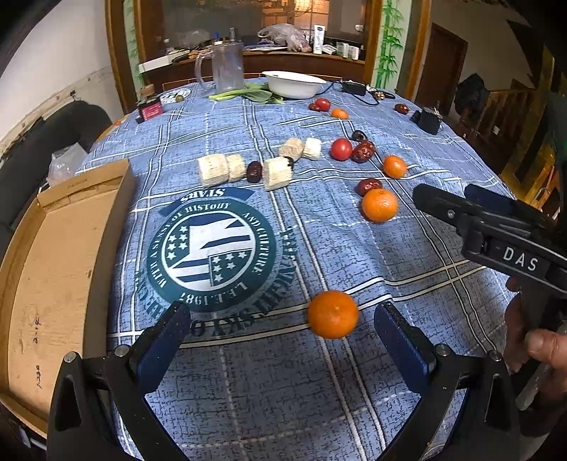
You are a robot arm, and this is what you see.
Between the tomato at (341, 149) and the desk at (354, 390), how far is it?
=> 0.264 m
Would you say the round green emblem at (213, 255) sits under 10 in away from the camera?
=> Yes
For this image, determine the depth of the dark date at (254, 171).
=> 0.228 m
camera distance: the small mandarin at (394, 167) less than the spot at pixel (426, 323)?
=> No
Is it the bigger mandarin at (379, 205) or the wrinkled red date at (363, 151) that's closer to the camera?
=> The bigger mandarin
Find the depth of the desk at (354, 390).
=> 0.112 m
